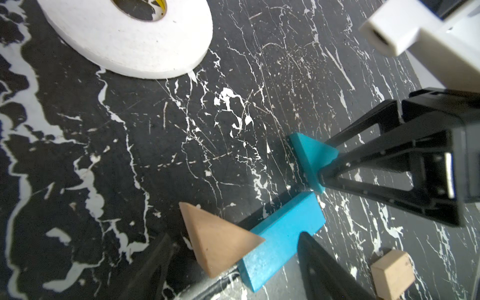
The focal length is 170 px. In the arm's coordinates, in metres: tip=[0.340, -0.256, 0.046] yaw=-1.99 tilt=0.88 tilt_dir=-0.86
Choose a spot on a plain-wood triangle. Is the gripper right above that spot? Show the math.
Plain-wood triangle: pixel (222, 242)
Where the gripper would land: (230, 239)
Gap right in the picture: about -0.005 m
Gap up in the picture: about -0.001 m
Picture right, in the arm's axes = (cos(yaw), sin(yaw)) = (cos(-1.99), sin(-1.99)) = (-0.407, -0.913)
Picture up, in the arm's axes = (-sin(yaw), cos(yaw)) = (0.913, -0.407)
Move = gap right * picture right + gap up * picture up = -0.005 * (-0.407, -0.913) + (-0.001) * (0.913, -0.407) = (0.001, 0.005) m
Target = tip + move = (0.340, -0.256) + (0.001, 0.005) = (0.341, -0.251) m
Length of the move = sqrt(0.001^2 + 0.005^2) = 0.005 m
Lined up (within 0.02 m)? 0.005 < 0.02, so yes
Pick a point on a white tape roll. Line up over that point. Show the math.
White tape roll: pixel (159, 49)
Where the gripper would land: (230, 239)
Gap right in the picture: about -0.053 m
Gap up in the picture: about 0.124 m
Picture right, in the arm's axes = (cos(yaw), sin(yaw)) = (cos(-1.99), sin(-1.99)) = (-0.407, -0.913)
Picture up, in the arm's axes = (-sin(yaw), cos(yaw)) = (0.913, -0.407)
Move = gap right * picture right + gap up * picture up = -0.053 * (-0.407, -0.913) + 0.124 * (0.913, -0.407) = (0.135, -0.002) m
Target = tip + move = (0.340, -0.256) + (0.135, -0.002) = (0.475, -0.258) m
Length of the move = sqrt(0.135^2 + (-0.002)^2) = 0.135 m
Lined up before moving (within 0.02 m)? 0.135 >= 0.02, so no
